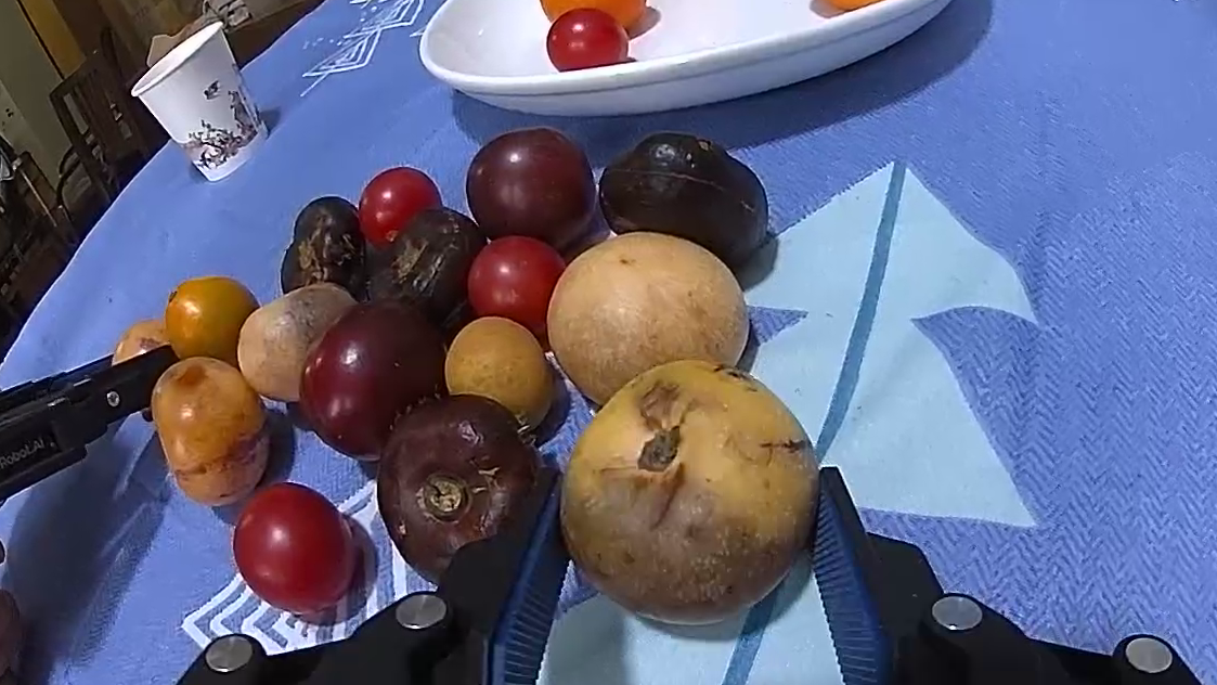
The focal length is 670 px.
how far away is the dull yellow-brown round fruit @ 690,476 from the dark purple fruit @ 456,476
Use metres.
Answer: 0.052m
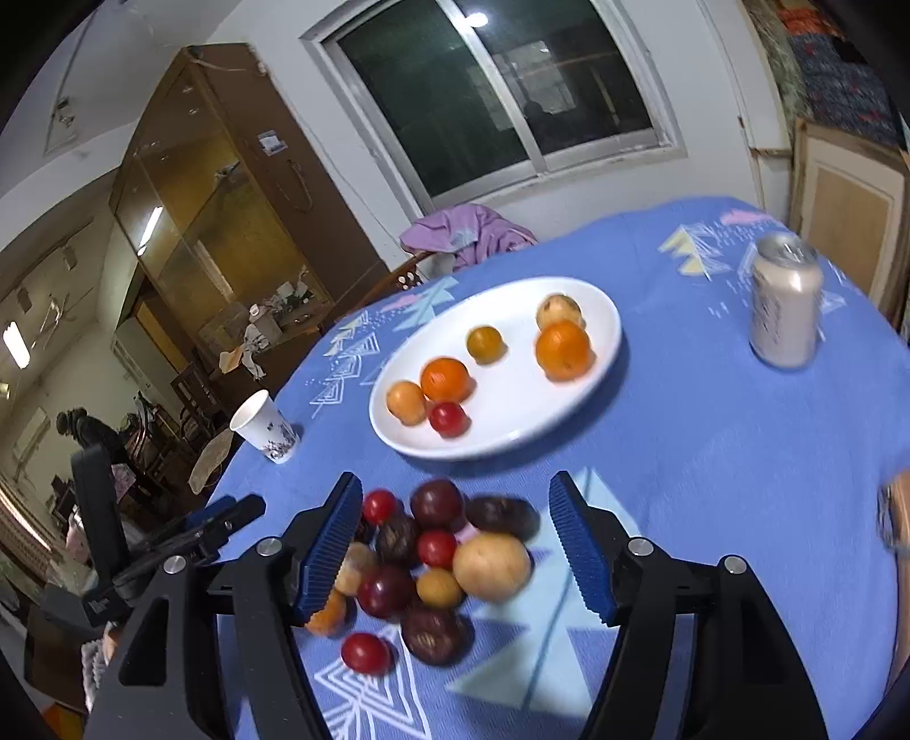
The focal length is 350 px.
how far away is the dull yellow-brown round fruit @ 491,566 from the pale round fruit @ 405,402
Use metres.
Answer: 0.180m
